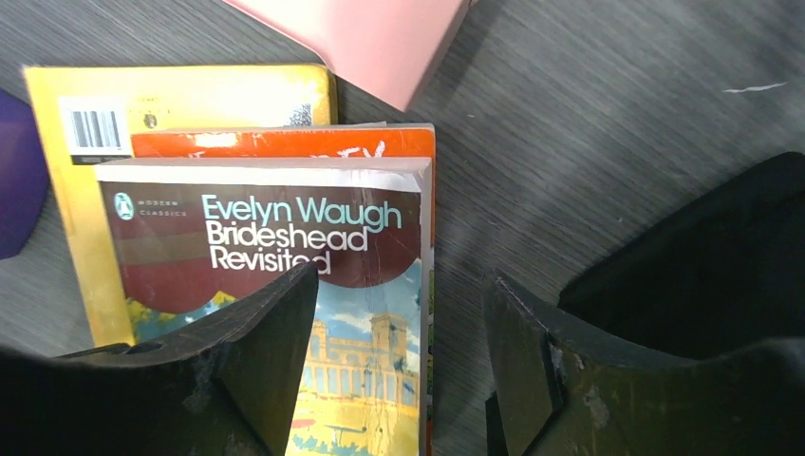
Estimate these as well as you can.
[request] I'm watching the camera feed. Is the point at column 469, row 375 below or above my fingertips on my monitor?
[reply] Below.
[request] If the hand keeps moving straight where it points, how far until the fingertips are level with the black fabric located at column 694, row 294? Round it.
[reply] 1 cm.
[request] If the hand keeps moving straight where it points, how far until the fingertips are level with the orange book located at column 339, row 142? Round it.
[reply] 5 cm.
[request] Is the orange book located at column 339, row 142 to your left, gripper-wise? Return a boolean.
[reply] True
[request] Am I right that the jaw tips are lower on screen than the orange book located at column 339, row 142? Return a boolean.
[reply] True.
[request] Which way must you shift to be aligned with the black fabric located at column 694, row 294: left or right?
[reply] Right.
